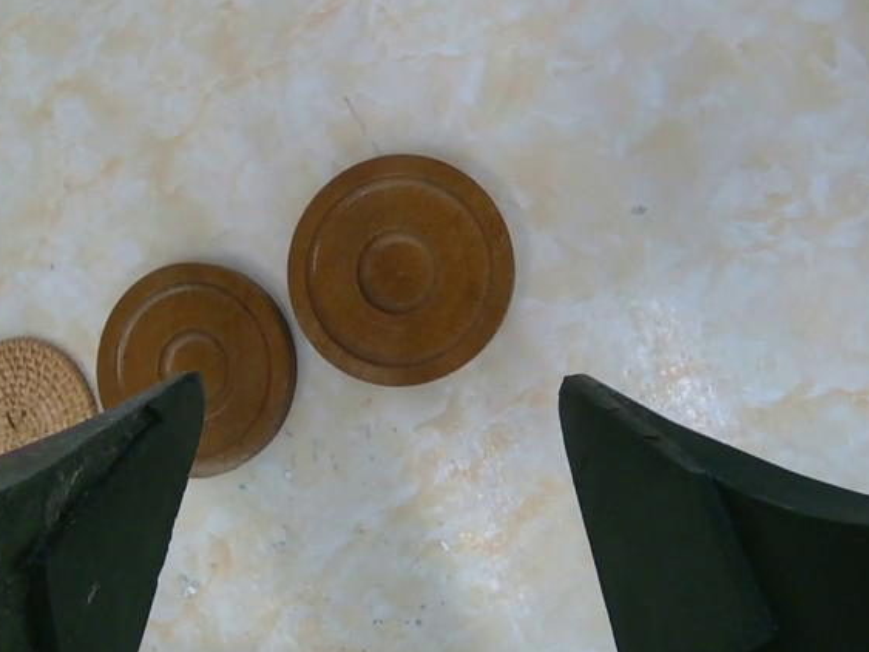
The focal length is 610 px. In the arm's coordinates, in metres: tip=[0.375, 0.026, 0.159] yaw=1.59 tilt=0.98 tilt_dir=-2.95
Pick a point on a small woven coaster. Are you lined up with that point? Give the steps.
Small woven coaster: at (20, 390)
Going straight down, the gripper lands at: (456, 371)
Error right in the image ≈ -0.244 m
Error up in the image ≈ -0.014 m
Image right, in the arm's axes = (cos(yaw), sin(yaw)) = (cos(1.59), sin(1.59)) = (-0.019, 1.000)
Image up, in the arm's axes = (-sin(yaw), cos(yaw)) = (-1.000, -0.019)
Move = error right * image right + error up * image up = -0.244 * (-0.019, 1.000) + (-0.014) * (-1.000, -0.019) = (0.019, -0.244) m
Goal = tip + move = (0.375, 0.026) + (0.019, -0.244) = (0.394, -0.218) m
Distance to move = sqrt(0.019^2 + (-0.244)^2) = 0.245 m
Lined up (within 0.02 m)? 0.245 >= 0.02, so no
